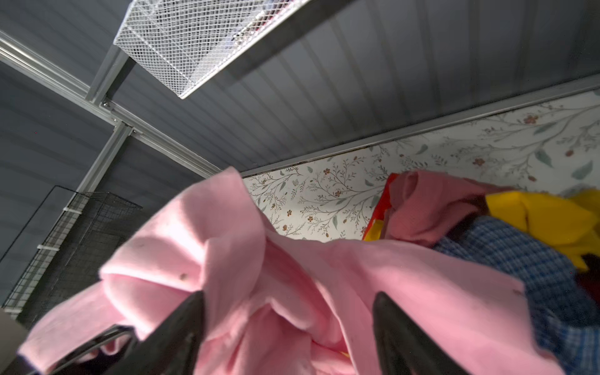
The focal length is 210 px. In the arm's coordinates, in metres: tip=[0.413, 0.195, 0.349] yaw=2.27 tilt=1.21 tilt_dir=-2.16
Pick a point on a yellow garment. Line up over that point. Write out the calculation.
Yellow garment: at (530, 217)
Where the gripper would land: (421, 336)
Error right in the image ≈ 0.134 m
Error up in the image ≈ 0.063 m
Image right, in the arm's axes = (cos(yaw), sin(yaw)) = (cos(2.27), sin(2.27)) = (-0.644, 0.765)
Image up, in the arm's axes = (-sin(yaw), cos(yaw)) = (-0.765, -0.644)
Move = error right × image right + error up × image up = 0.134 × (-0.644, 0.765) + 0.063 × (-0.765, -0.644) = (-0.134, 0.062) m
New position = tip + move = (0.413, 0.195) + (-0.134, 0.062) = (0.279, 0.257) m
Length of the move = √((-0.134)² + 0.062²) = 0.148 m
Lined up before moving (within 0.02 m)? 0.148 ≥ 0.02, so no
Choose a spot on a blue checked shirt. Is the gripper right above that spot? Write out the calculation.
Blue checked shirt: at (492, 244)
Where the gripper would land: (421, 336)
Error right in the image ≈ 0.099 m
Error up in the image ≈ 0.043 m
Image right, in the arm's axes = (cos(yaw), sin(yaw)) = (cos(2.27), sin(2.27)) = (-0.644, 0.765)
Image up, in the arm's axes = (-sin(yaw), cos(yaw)) = (-0.765, -0.644)
Move = error right × image right + error up × image up = 0.099 × (-0.644, 0.765) + 0.043 × (-0.765, -0.644) = (-0.097, 0.048) m
New position = tip + move = (0.413, 0.195) + (-0.097, 0.048) = (0.316, 0.243) m
Length of the move = √((-0.097)² + 0.048²) = 0.108 m
Lined up (within 0.02 m)? 0.108 ≥ 0.02, so no
